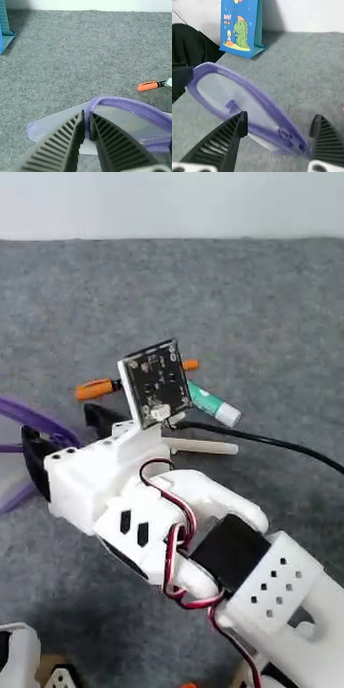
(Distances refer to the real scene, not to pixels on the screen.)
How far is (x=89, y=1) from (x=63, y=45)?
0.329 feet

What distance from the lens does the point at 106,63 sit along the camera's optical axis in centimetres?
33.1

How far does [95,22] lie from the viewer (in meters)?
0.355

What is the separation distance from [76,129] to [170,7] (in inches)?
13.67

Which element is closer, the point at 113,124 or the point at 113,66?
the point at 113,124

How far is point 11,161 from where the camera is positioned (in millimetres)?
280

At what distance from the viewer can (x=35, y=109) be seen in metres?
0.305

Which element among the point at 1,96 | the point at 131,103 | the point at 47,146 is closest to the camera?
the point at 47,146

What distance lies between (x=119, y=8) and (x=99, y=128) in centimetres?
30.7

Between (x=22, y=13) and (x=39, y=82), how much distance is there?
0.148 m

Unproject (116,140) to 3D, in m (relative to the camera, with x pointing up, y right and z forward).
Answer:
(-0.030, 0.016, 0.101)

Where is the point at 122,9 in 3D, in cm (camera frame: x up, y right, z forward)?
(15.0, 7.1, 35.9)

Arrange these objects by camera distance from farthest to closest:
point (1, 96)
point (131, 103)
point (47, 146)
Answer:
point (1, 96) → point (131, 103) → point (47, 146)

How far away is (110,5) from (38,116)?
0.244 m

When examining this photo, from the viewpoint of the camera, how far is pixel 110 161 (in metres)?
0.085

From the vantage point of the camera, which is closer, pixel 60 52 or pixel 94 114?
pixel 94 114

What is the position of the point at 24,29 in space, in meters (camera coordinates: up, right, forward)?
(0.106, -0.115, 0.356)

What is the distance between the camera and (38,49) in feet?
1.120

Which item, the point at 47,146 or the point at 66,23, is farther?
the point at 66,23

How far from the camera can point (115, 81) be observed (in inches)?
12.61

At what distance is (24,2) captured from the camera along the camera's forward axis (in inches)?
14.46

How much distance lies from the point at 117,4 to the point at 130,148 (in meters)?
0.323

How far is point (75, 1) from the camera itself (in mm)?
358
